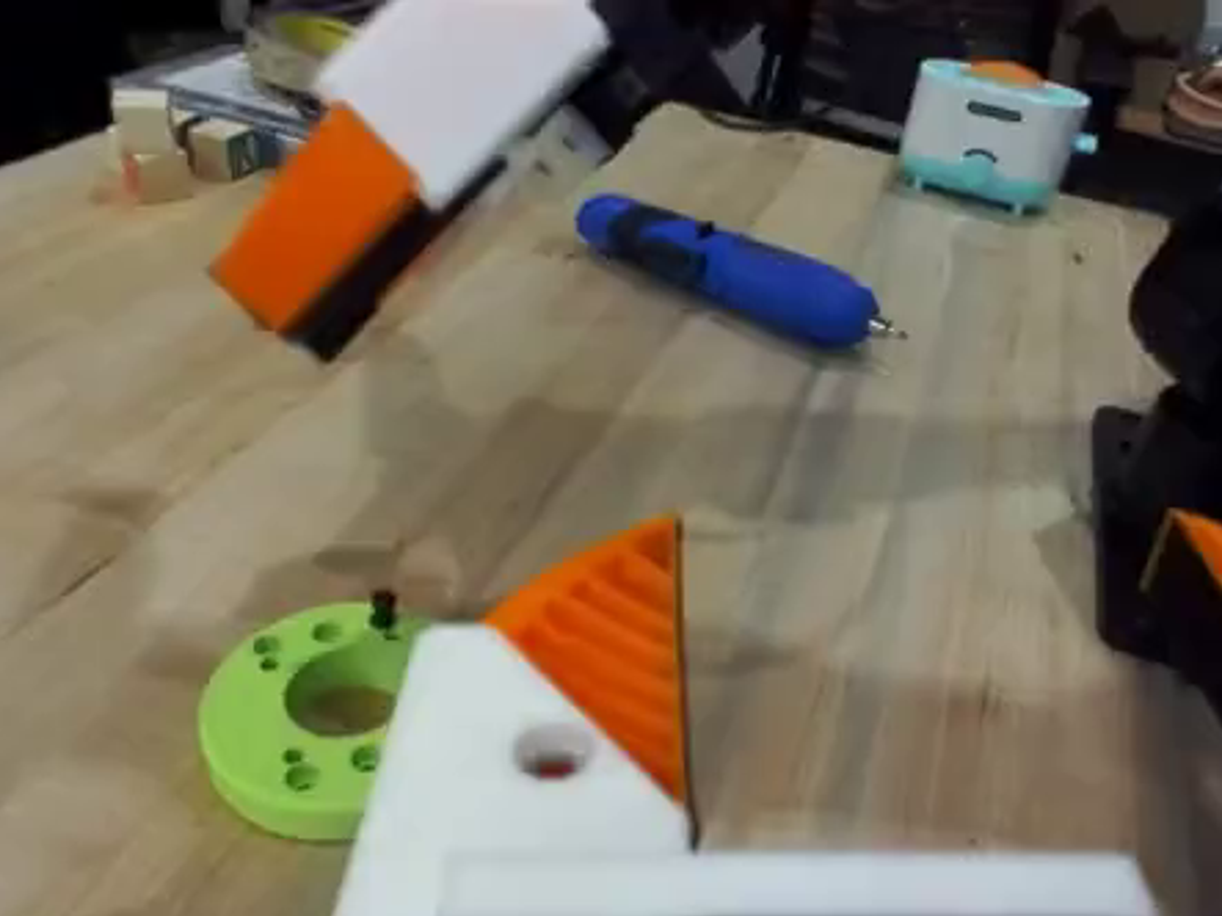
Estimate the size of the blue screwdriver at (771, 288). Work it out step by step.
Real size ≈ 21.5 cm
Edges: (578, 224), (900, 331)
Size in pixels = √((900 − 578)² + (331 − 224)²) = 339 px
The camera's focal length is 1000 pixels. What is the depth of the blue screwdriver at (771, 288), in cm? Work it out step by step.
Distance from the camera = focal length × real size / size in pixels = 1000 × 21.5 / 339 = 63.4 cm
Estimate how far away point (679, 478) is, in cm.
47.6
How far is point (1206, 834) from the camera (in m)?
0.353
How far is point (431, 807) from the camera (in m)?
0.120
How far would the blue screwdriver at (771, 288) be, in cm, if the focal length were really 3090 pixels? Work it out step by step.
Distance from the camera = focal length × real size / size in pixels = 3090 × 21.5 / 339 = 196.0 cm
